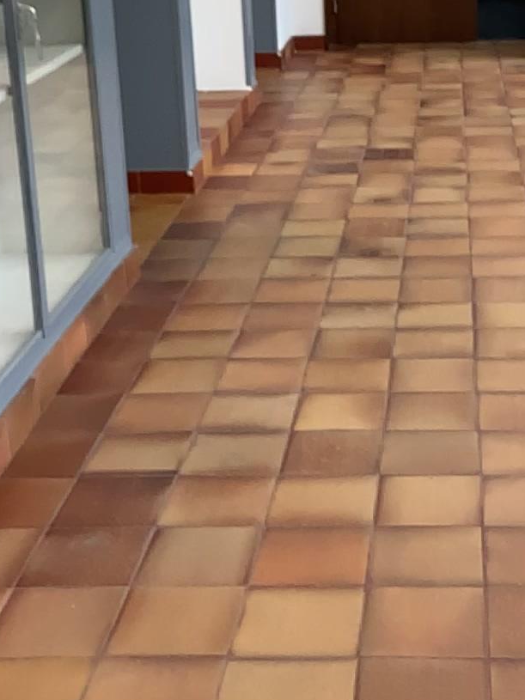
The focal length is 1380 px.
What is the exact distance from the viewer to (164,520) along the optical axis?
322 cm

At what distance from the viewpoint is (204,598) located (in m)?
2.90

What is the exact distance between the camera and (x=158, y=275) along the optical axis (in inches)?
190

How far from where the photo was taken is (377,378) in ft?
12.8

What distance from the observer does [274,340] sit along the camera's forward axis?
4224 millimetres

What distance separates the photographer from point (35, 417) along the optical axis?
377 cm

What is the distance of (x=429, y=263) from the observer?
480cm

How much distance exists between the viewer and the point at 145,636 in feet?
9.14
